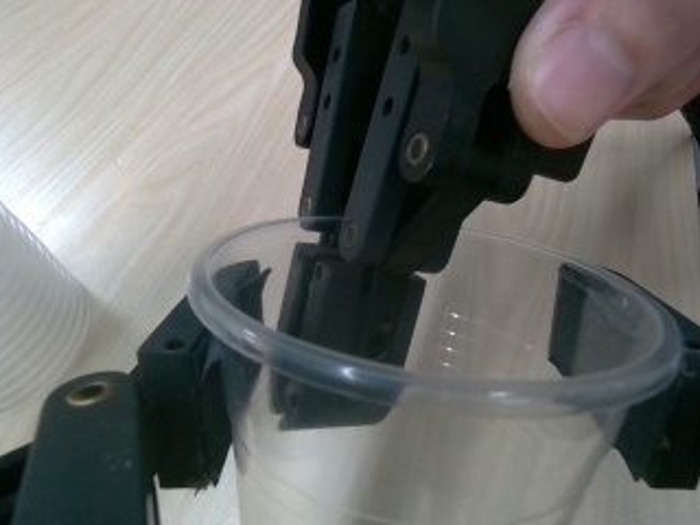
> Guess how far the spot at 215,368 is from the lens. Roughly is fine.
About 3 inches
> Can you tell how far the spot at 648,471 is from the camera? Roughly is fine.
About 3 inches
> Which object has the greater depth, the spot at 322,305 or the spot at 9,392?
The spot at 9,392
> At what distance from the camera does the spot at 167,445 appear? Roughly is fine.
About 3 inches
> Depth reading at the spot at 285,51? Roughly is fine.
About 12 inches
